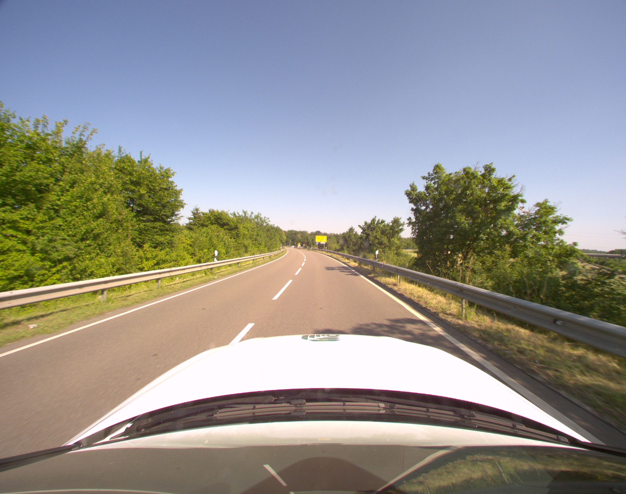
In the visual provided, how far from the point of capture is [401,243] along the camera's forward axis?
25293 millimetres

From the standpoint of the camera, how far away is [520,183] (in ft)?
31.8

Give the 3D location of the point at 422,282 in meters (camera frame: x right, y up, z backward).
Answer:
(2.99, -1.03, -6.64)

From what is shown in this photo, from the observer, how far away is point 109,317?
5.24 m

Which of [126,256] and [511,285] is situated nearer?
[511,285]

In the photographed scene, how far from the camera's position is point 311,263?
2038 cm

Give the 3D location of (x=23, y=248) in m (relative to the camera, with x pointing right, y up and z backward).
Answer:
(-8.34, -0.07, -6.65)

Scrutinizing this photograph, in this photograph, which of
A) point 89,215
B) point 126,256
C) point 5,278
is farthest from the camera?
point 126,256

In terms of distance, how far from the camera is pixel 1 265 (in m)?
6.15

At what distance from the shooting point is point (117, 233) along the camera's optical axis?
10.2 m

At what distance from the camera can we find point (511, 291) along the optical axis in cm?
675

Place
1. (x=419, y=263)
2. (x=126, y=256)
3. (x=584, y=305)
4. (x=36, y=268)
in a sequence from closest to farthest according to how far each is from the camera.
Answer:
(x=584, y=305)
(x=36, y=268)
(x=126, y=256)
(x=419, y=263)

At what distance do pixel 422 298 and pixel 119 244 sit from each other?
12.0 meters

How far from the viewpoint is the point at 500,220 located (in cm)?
889

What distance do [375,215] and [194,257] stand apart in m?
23.3

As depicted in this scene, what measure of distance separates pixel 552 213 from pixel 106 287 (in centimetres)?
1390

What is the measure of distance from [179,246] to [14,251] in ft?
27.2

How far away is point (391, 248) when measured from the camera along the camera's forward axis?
24066mm

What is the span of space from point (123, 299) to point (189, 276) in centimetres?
597

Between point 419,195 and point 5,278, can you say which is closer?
point 5,278

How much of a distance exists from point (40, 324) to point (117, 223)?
6859 millimetres

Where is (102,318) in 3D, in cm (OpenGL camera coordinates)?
(-474, -159, -516)
